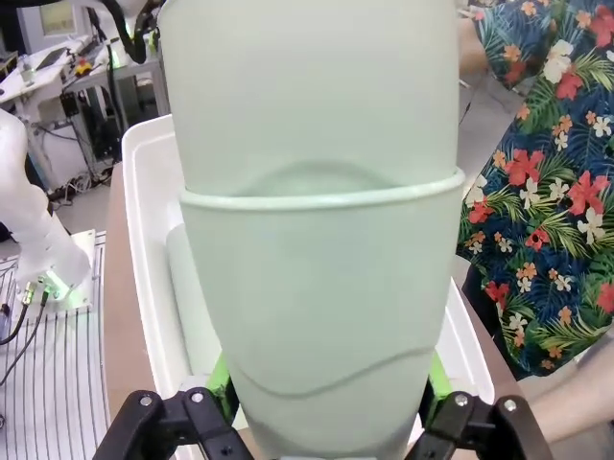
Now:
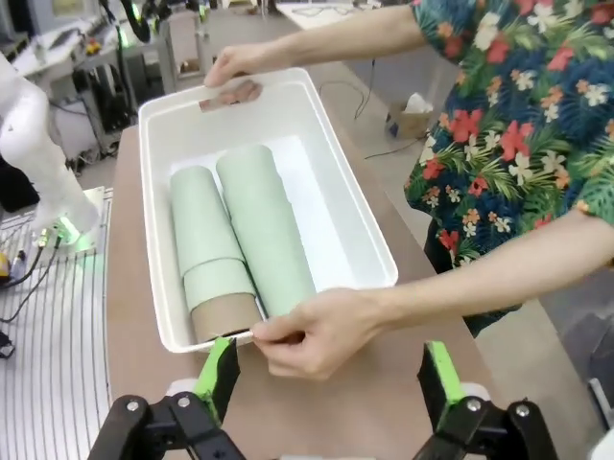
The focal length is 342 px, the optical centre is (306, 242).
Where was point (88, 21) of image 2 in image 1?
[78, 40]
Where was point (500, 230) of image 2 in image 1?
[559, 288]
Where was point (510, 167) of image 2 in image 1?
[579, 223]
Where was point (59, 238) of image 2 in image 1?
[45, 293]
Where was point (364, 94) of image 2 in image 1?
hidden
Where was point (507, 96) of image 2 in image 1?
[580, 141]
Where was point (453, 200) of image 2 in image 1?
[503, 250]
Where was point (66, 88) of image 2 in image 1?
[55, 111]
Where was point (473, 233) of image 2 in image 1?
[528, 289]
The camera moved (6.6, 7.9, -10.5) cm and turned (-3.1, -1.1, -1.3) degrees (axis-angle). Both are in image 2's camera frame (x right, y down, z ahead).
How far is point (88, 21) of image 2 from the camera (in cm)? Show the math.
In image 1: (78, 40)
Lens distortion: too large to triangulate
Estimated depth: about 204.7 cm
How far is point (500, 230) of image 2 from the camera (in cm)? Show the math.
In image 1: (559, 288)
Lens distortion: too large to triangulate
Estimated depth: about 53.5 cm
